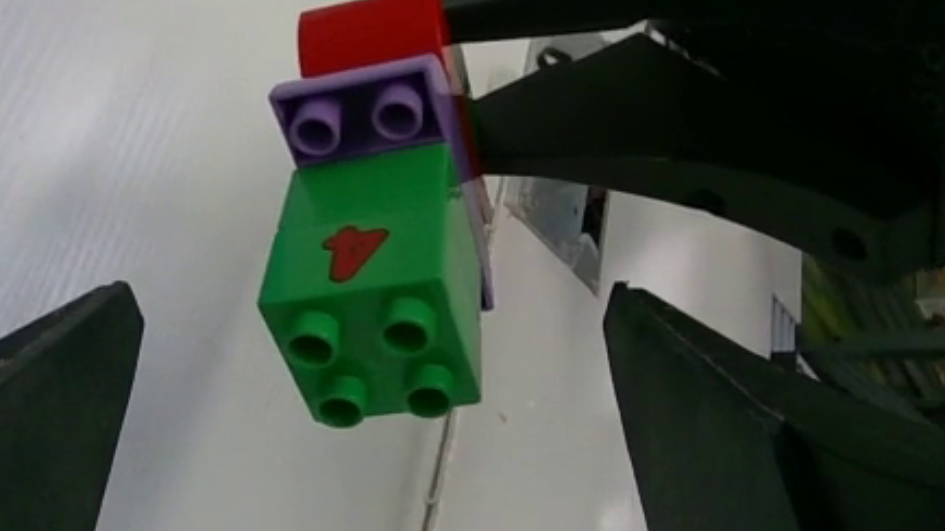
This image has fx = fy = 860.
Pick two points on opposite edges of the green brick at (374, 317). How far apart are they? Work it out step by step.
Physical size ≈ 4.7 cm
Edge pixels: (346, 162), (392, 412)
Size in the image = √((392 − 346)² + (412 − 162)²) = 254 px
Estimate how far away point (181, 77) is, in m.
0.356
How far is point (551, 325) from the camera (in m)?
0.559
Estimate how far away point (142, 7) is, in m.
0.345
